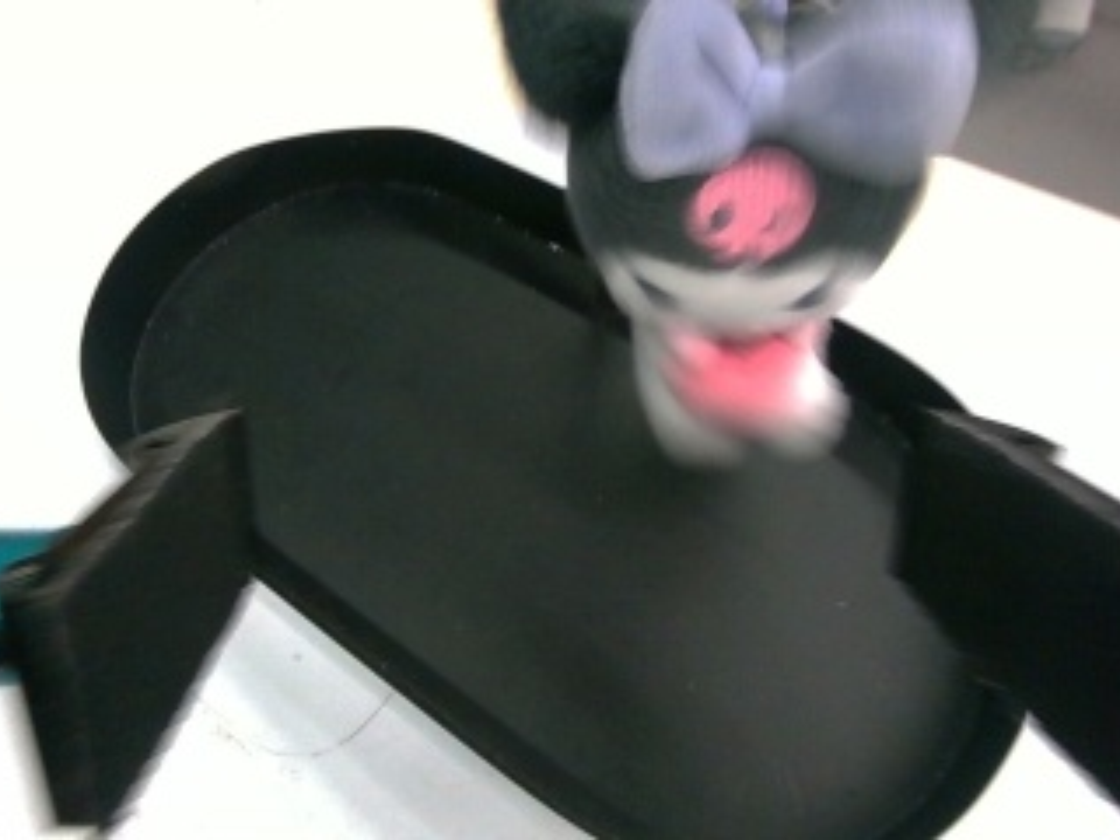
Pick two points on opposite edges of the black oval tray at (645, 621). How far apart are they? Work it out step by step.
Physical size ≈ 30.3 cm
Edges: (162, 206), (995, 761)
Size in pixels = √((995 - 162)² + (761 - 206)²) = 1001 px
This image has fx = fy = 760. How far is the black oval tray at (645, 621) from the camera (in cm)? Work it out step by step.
Depth = focal length × physical size / size in pixels = 760 × 30.3 / 1001 = 23.0 cm
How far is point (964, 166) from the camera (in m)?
0.31
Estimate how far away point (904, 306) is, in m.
0.26
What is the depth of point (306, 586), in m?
0.23
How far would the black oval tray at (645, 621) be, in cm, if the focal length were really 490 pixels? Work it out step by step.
Depth = focal length × physical size / size in pixels = 490 × 30.3 / 1001 = 14.8 cm
